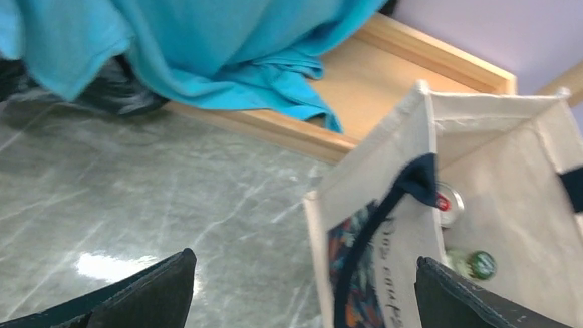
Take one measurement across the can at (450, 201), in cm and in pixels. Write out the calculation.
Actual span ≈ 4.6 cm
Opposite edges: (450, 186), (450, 227)
Apparent span = 227 - 186 = 41 px
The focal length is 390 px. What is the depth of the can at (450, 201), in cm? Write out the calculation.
Distance = focal length · actual span / apparent span = 390 · 4.6 / 41 = 43.8 cm
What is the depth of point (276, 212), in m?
0.49
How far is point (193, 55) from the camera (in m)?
0.41
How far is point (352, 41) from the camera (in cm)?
60.4
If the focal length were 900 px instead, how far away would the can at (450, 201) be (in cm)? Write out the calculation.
Distance = focal length · actual span / apparent span = 900 · 4.6 / 41 = 101.0 cm
